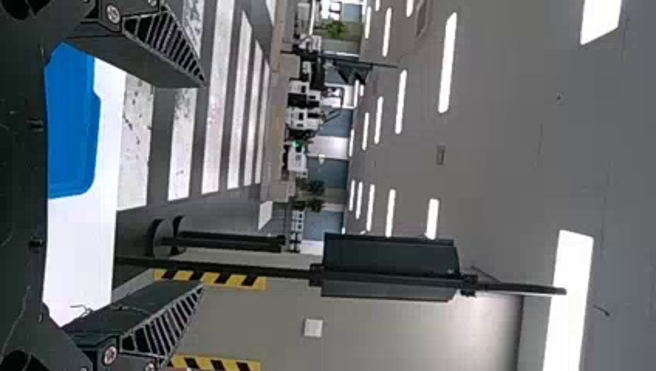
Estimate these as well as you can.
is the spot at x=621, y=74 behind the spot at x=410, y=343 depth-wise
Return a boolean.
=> False
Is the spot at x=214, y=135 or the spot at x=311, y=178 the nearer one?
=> spot at x=214, y=135
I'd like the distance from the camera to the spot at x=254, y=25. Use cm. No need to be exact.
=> 474
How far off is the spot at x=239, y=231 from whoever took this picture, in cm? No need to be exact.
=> 500
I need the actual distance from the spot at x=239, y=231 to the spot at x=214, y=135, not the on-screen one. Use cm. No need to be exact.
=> 199
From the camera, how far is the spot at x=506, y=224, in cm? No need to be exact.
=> 274
